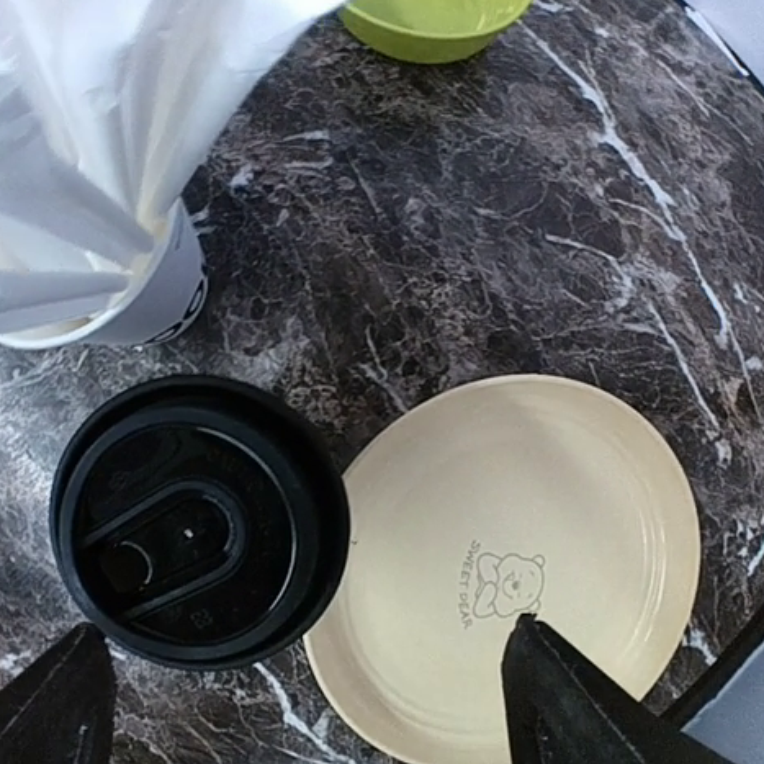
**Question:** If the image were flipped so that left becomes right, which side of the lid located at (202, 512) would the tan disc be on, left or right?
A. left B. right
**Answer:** A

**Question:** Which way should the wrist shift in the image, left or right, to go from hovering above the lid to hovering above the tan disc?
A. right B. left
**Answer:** A

